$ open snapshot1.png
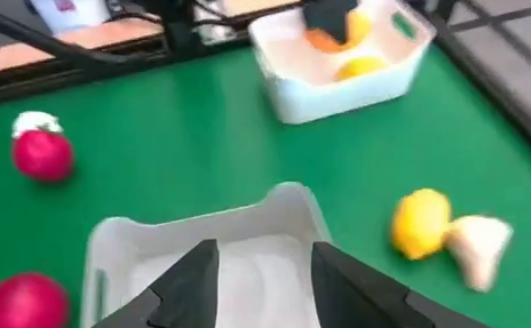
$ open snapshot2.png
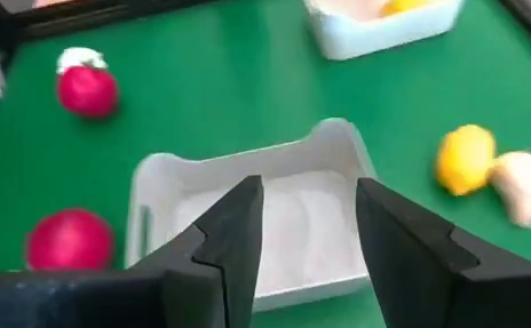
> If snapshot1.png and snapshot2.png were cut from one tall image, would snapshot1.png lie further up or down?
Up.
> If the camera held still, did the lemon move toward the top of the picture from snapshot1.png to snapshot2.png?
Yes.
